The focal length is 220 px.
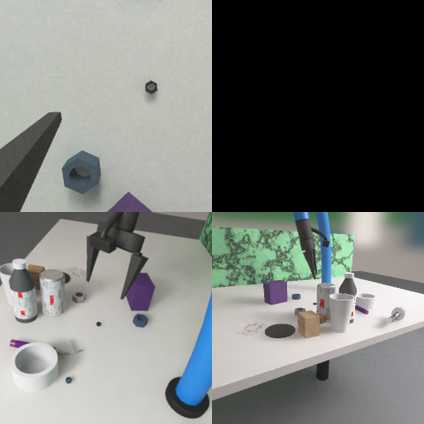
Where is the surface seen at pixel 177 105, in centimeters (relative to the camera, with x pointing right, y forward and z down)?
(8.1, 23.8, -0.1)

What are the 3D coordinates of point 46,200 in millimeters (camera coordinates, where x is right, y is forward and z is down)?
(-73, 293, 118)

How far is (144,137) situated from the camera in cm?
25.3

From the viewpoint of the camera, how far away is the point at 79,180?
0.27 metres

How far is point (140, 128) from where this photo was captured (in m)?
0.25

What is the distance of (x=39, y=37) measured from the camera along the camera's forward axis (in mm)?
244

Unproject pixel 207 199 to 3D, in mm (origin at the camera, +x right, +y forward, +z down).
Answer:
(125, 260, 115)

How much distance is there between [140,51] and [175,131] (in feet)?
0.33

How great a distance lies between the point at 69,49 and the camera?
0.24 meters

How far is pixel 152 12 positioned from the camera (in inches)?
8.59

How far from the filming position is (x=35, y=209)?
298 millimetres

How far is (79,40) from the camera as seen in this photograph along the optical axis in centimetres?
23.8

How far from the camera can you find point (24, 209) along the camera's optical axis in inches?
11.82
